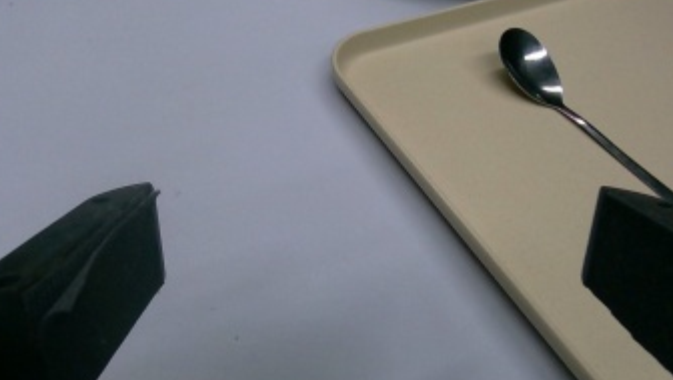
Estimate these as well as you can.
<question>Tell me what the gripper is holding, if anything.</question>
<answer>Nothing, it's empty.</answer>
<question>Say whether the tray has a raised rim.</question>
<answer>Yes, it does.</answer>
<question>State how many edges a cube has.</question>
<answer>A cube has twelve edges.</answer>
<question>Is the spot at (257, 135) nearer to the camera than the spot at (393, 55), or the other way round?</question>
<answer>the spot at (257, 135)</answer>
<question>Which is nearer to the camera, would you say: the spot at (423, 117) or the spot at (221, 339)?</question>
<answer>the spot at (221, 339)</answer>
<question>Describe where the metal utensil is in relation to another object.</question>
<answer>The spoon is on the beige tray.</answer>
